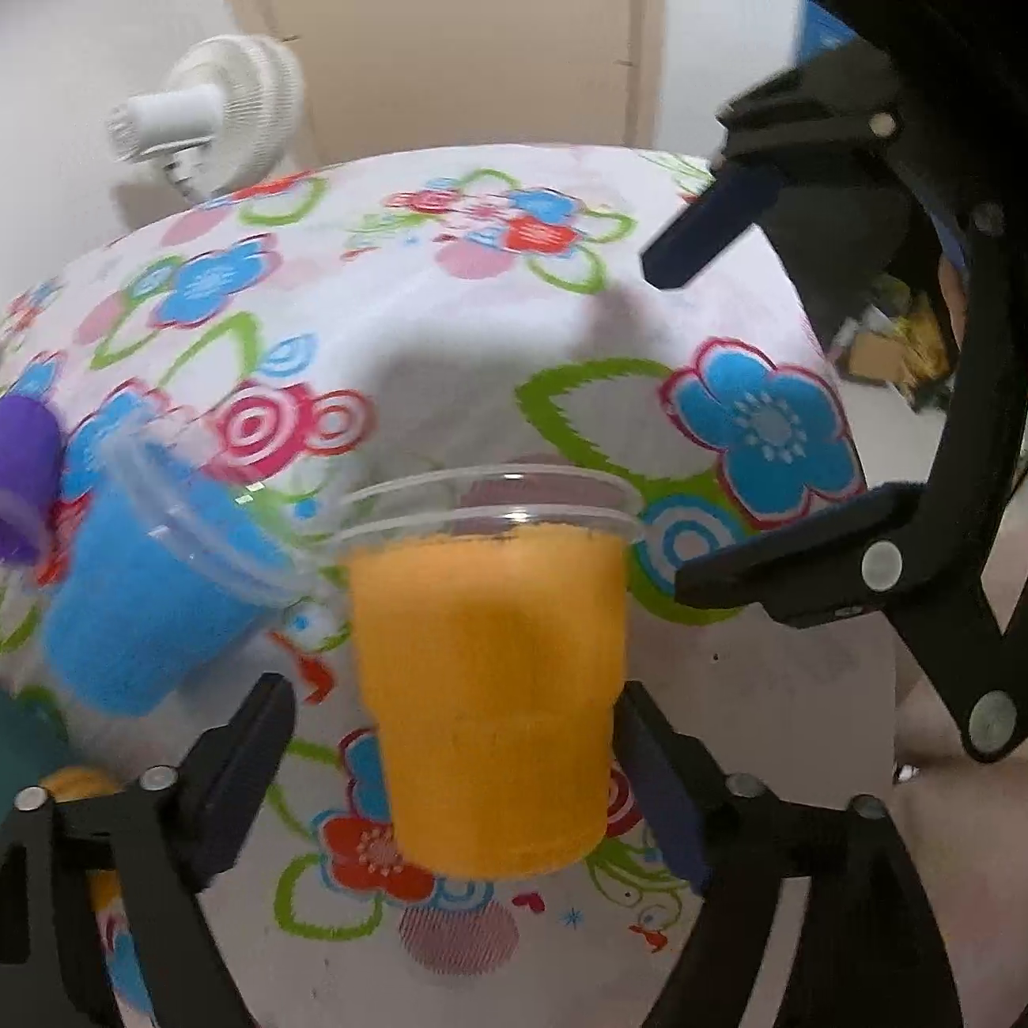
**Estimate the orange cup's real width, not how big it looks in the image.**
56 millimeters

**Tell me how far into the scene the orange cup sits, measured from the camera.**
85 millimeters

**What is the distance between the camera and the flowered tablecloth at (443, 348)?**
186 millimeters

